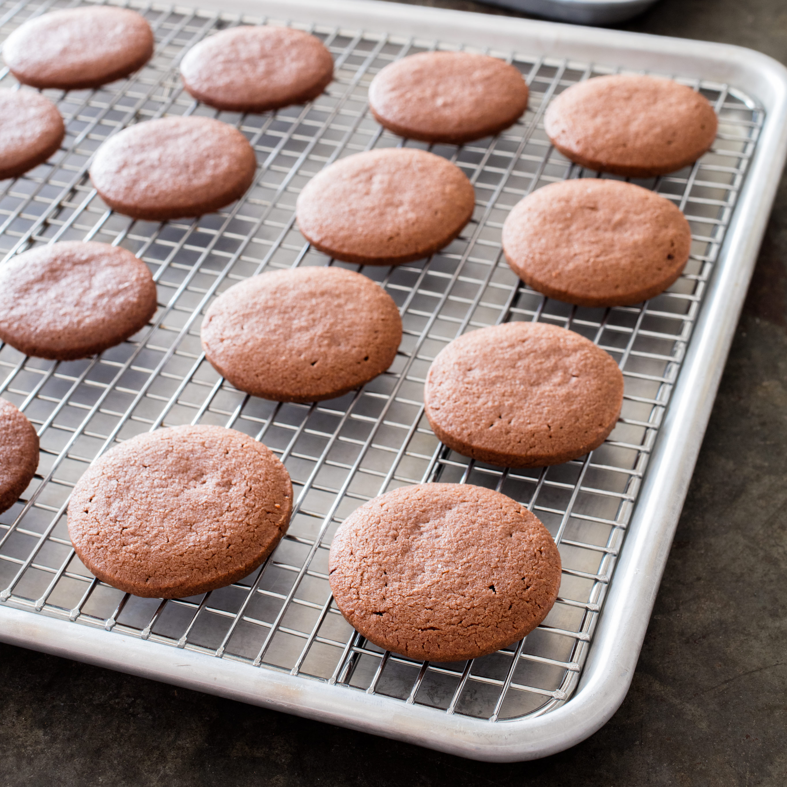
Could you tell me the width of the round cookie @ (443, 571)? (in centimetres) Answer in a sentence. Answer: For the round cookie @ (443, 571), the width is 7 centimeters.
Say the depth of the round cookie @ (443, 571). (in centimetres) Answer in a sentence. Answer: The distance between the lens and the round cookie @ (443, 571) is 39 centimeters.
